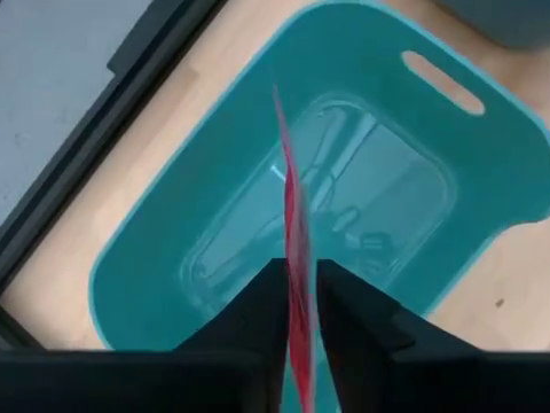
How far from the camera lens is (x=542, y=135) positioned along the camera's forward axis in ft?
0.51

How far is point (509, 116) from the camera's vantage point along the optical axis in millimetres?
164

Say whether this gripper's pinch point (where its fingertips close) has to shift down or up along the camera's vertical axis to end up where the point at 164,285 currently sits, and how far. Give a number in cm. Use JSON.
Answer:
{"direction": "down", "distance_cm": 2.8}

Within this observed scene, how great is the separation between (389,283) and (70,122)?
1.21 metres

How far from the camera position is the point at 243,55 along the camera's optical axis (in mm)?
254

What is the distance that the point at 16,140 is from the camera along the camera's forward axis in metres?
1.18

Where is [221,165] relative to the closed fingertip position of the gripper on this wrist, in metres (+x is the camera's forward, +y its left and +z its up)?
(0.104, 0.041, 0.044)

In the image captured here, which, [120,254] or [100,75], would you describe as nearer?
[120,254]

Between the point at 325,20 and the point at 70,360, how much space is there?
180 mm

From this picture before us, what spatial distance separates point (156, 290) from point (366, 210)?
13.8cm

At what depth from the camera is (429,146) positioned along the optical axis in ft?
0.75

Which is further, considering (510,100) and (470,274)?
(470,274)

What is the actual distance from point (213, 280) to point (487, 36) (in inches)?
9.10

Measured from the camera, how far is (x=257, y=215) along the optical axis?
0.24 meters

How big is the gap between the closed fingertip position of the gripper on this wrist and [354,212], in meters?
0.14

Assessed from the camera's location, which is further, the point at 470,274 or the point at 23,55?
the point at 23,55

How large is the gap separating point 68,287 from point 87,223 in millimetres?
48

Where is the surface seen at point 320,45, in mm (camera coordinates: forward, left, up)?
(192, -23, 83)

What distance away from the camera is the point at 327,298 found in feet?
0.30

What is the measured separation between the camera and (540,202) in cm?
16.2

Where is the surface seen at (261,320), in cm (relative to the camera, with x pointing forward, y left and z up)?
(6.7, 0.2, -2.1)

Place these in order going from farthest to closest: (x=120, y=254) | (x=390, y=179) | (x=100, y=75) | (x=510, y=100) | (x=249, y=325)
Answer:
(x=100, y=75)
(x=390, y=179)
(x=120, y=254)
(x=510, y=100)
(x=249, y=325)

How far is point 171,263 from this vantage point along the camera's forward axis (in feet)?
0.76

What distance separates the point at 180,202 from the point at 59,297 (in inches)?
5.37

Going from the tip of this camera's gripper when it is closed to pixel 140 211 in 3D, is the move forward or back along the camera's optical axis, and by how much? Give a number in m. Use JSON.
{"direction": "forward", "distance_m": 0.070}

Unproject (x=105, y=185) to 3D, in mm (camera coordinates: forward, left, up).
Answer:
(262, 119, 15)

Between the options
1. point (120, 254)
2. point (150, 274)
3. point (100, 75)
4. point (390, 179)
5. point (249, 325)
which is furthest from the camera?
point (100, 75)
